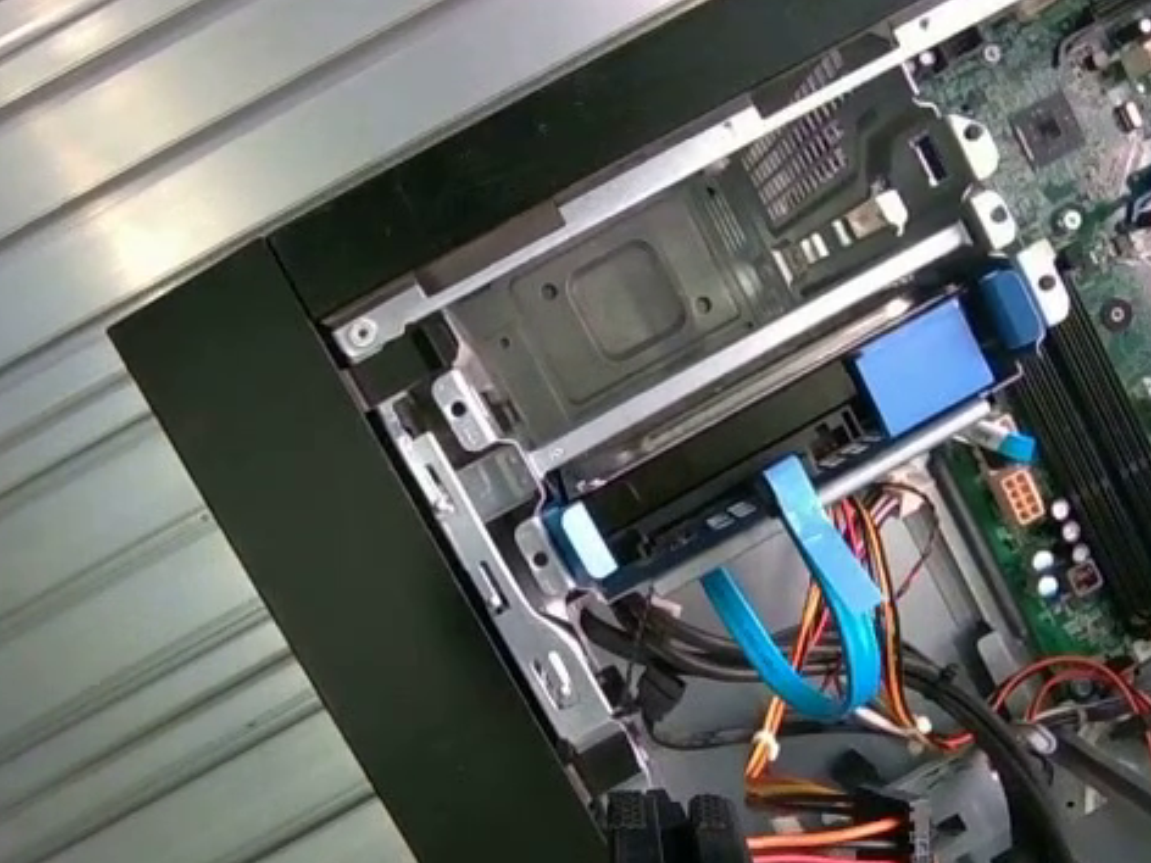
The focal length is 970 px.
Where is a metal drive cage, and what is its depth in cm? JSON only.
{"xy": [632, 305], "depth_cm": 35.6}
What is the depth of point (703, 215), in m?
0.355
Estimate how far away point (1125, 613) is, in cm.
35.7
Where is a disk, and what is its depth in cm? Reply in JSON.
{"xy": [918, 376], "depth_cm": 20.9}
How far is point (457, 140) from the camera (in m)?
0.182
